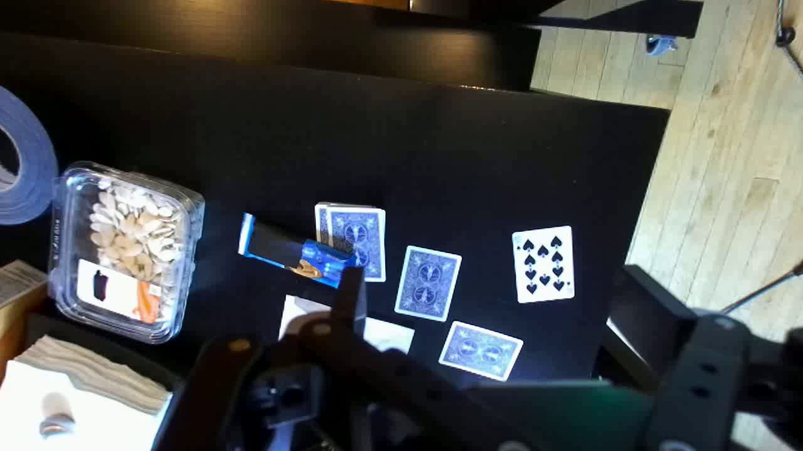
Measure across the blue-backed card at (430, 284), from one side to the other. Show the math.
Physical span ≈ 6.4 cm
Edge pixels: (401, 278), (453, 289)
Span in the image = √((453 − 401)² + (289 − 278)²) = 53 px
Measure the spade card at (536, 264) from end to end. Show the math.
Physical span ≈ 6.5 cm
Edge pixels: (514, 267), (573, 261)
Span in the image = √((573 − 514)² + (267 − 261)²) = 59 px
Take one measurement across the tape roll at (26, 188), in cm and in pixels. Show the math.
Physical span ≈ 12.4 cm
Edge pixels: (28, 108), (28, 220)
Span in the image = 220 − 108 = 112 px
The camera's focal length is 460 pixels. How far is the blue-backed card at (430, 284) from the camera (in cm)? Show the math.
Distance from the camera = focal length × physical span / span in the image = 460 × 6.4 / 53 = 55.5 cm
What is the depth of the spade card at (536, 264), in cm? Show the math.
Distance from the camera = focal length × physical span / span in the image = 460 × 6.5 / 59 = 50.7 cm
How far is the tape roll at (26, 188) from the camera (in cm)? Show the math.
Distance from the camera = focal length × physical span / span in the image = 460 × 12.4 / 112 = 50.9 cm
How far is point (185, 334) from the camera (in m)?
0.596
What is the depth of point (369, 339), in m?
0.575
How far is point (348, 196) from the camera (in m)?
0.517
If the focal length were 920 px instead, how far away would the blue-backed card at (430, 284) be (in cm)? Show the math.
Distance from the camera = focal length × physical span / span in the image = 920 × 6.4 / 53 = 111.1 cm
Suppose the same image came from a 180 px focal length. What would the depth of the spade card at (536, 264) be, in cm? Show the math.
Distance from the camera = focal length × physical span / span in the image = 180 × 6.5 / 59 = 19.8 cm
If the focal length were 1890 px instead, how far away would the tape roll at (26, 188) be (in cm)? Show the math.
Distance from the camera = focal length × physical span / span in the image = 1890 × 12.4 / 112 = 209.2 cm
